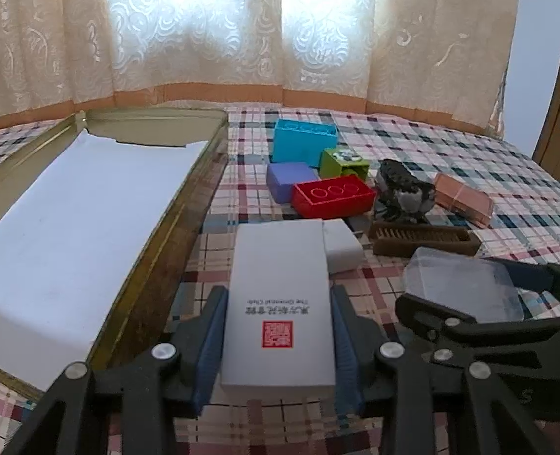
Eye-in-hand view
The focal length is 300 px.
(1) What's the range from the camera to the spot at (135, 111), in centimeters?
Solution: Estimated at 29.6 centimeters.
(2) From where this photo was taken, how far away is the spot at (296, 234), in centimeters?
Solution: It's about 13.4 centimeters away.
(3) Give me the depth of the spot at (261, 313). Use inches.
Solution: Close to 4.3 inches.
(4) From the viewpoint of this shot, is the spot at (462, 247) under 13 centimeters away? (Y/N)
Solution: N
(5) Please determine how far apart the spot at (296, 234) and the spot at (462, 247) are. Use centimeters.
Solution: Roughly 16.2 centimeters in a straight line.
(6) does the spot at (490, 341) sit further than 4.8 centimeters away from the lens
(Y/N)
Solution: Y
